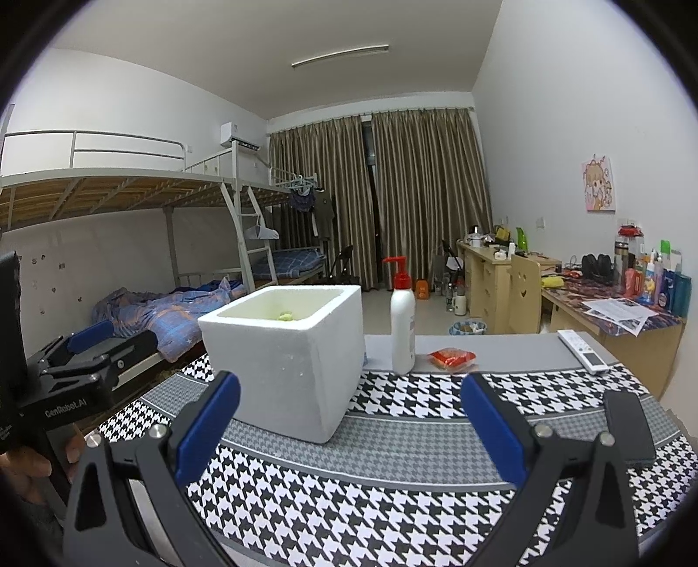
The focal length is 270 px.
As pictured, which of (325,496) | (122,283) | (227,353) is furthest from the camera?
(122,283)

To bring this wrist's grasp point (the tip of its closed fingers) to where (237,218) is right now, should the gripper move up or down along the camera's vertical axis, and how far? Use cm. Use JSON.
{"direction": "up", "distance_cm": 63.4}

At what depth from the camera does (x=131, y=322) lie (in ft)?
4.403

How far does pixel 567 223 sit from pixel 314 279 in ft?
10.492

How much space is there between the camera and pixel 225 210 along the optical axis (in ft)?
10.344

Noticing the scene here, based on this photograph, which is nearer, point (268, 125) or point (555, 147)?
point (555, 147)

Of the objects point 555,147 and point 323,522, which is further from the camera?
point 555,147

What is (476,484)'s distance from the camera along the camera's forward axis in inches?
8.11

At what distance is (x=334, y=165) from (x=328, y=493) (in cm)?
414.8

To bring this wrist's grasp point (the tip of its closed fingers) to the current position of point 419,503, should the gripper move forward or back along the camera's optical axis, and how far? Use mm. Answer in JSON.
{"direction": "forward", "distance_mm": 69}

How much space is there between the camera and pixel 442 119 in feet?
10.318

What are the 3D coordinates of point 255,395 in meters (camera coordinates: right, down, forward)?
(-0.119, 0.124, 0.307)

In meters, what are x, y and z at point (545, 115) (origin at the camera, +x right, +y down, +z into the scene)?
(1.467, -1.357, 1.231)

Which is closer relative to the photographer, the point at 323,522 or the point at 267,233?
the point at 323,522

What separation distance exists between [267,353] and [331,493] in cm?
16.9

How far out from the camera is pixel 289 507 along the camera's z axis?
0.670ft

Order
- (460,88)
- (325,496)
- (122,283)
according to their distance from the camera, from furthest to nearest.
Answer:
(460,88) → (122,283) → (325,496)

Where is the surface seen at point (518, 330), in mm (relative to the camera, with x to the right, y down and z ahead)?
(844, 166, 1142)

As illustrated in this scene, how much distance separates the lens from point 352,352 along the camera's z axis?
379 millimetres

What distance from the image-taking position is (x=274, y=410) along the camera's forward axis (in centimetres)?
30.4

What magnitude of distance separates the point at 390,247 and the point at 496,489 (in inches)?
149.62

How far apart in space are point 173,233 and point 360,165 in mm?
2733

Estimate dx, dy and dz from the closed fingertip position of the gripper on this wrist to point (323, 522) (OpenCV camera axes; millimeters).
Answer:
(-26, 178, 57)

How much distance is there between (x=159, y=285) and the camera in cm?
216.7

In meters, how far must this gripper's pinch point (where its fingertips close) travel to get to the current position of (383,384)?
0.318

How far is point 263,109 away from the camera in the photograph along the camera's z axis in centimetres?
338.3

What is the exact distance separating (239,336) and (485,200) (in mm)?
3903
